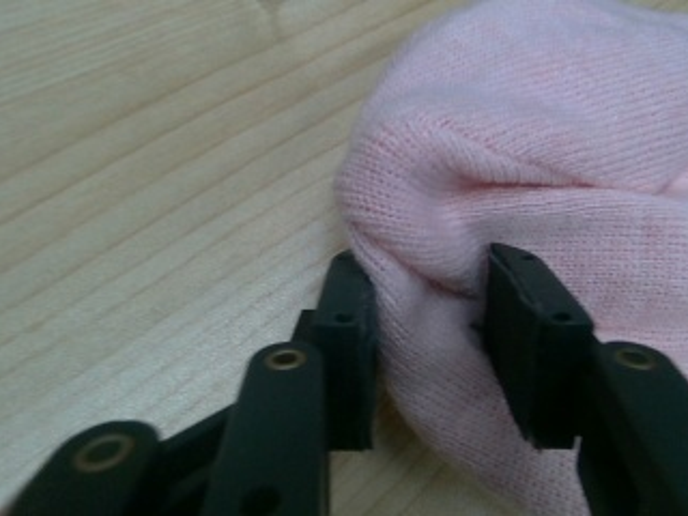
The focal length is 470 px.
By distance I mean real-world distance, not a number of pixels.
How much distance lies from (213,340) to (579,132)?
99 mm

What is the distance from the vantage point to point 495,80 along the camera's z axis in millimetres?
112

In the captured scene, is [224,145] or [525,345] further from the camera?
[224,145]

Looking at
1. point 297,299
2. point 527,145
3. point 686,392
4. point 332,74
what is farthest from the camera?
point 332,74

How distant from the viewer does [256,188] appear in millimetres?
130

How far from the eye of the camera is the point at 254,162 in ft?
0.433

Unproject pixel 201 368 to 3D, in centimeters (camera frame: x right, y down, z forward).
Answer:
(-3.3, 2.6, 11.3)

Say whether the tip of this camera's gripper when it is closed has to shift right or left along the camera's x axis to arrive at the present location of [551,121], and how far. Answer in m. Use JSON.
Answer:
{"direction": "right", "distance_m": 0.027}

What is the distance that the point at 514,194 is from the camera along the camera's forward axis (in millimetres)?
102

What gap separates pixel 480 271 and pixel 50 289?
0.100m

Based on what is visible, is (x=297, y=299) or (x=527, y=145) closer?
(x=527, y=145)

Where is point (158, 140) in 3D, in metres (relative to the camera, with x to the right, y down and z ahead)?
(-0.050, -0.032, 0.131)

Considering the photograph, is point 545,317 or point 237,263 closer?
point 545,317

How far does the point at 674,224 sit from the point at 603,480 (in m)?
0.068

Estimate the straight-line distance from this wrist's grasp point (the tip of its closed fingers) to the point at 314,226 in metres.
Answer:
0.035

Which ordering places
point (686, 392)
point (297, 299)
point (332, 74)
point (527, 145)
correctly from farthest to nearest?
1. point (332, 74)
2. point (297, 299)
3. point (527, 145)
4. point (686, 392)

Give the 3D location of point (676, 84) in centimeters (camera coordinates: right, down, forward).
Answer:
(8.6, -4.5, 11.3)

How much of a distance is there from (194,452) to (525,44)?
0.120m

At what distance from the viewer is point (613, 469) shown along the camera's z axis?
0.199 ft

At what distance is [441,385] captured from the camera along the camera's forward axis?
0.298ft

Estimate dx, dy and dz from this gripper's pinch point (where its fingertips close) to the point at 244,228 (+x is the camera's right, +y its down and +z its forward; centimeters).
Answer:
(-4.6, -1.5, 1.3)

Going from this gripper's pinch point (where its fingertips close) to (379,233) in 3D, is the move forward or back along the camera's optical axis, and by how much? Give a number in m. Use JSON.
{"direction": "back", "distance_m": 0.019}

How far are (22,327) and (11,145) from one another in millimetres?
48

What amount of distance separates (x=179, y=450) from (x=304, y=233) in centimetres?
7.1

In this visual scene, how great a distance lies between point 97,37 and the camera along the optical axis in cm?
14.0

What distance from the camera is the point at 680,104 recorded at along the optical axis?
4.43 inches

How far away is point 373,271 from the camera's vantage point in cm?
9.3
